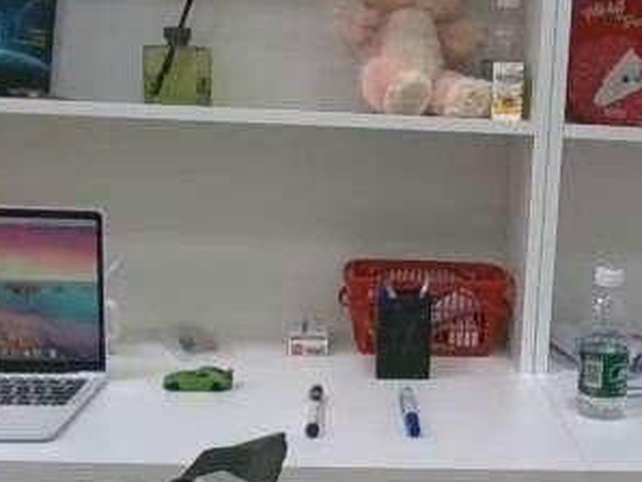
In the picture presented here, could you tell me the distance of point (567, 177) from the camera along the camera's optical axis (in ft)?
4.396

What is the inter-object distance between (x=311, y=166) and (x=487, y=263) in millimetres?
326

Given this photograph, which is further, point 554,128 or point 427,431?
point 554,128

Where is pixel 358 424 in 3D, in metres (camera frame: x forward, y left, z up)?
(0.951, -0.044, -0.208)

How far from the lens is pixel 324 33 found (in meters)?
1.335

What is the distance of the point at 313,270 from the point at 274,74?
317 millimetres

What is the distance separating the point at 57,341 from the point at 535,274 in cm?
61.9

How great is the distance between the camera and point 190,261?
1.402m

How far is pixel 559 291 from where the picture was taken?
53.68 inches

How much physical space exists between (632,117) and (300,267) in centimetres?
57.7

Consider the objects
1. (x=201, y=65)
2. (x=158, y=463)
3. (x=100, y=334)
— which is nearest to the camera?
(x=158, y=463)

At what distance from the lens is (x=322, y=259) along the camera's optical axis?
4.546 feet

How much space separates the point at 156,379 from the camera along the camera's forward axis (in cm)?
111.5

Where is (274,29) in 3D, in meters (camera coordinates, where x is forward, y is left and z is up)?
(1.343, 0.068, 0.330)

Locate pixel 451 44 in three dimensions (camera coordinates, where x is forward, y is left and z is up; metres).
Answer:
(1.221, -0.191, 0.287)

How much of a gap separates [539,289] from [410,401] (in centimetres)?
26.8

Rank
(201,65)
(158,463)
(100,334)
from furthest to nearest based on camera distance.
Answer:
(201,65) > (100,334) > (158,463)

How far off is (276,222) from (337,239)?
10.0 centimetres

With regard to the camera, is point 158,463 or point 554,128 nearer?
point 158,463

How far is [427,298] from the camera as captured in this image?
1.101 meters

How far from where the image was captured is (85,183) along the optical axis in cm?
139.8

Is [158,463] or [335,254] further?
[335,254]

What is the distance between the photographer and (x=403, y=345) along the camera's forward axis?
110.7 cm
